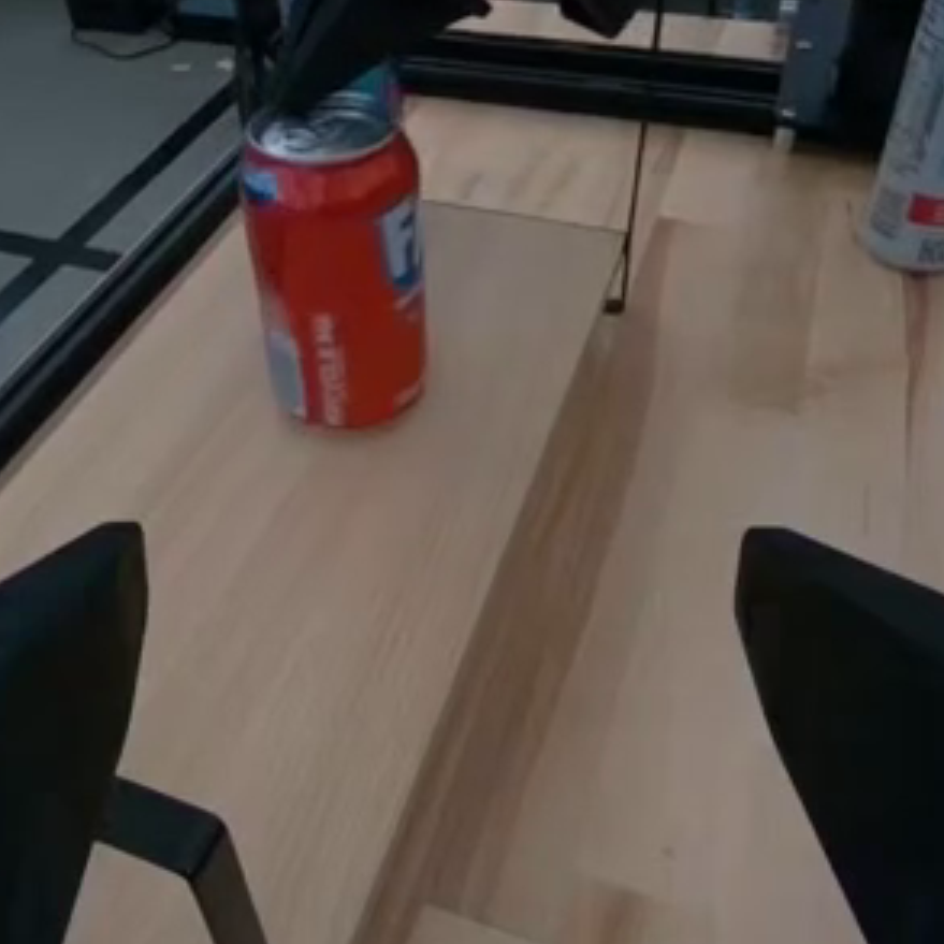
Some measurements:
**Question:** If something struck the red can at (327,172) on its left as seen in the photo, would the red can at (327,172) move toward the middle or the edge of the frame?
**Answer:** The middle.

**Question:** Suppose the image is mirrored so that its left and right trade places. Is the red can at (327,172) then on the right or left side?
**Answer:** Right.

